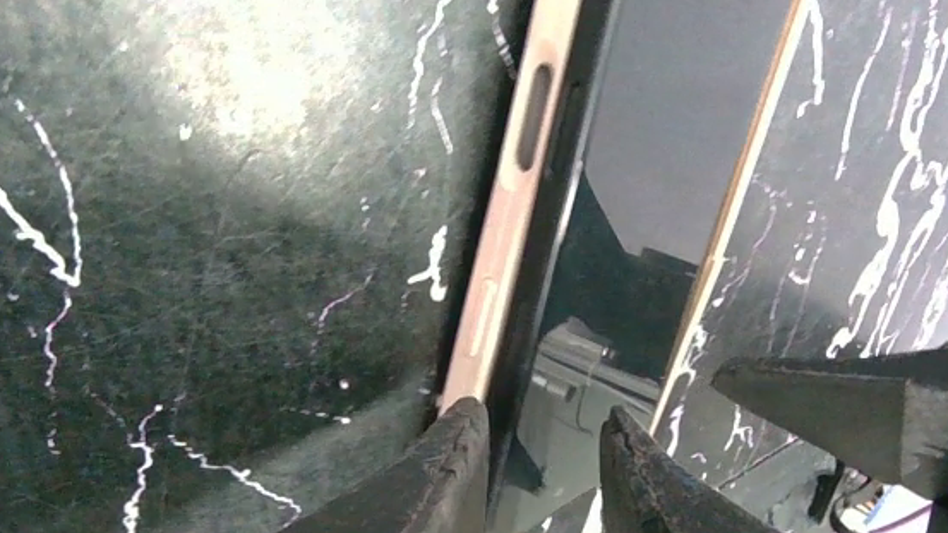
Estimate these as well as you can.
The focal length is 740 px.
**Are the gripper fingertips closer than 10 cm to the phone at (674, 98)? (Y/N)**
Y

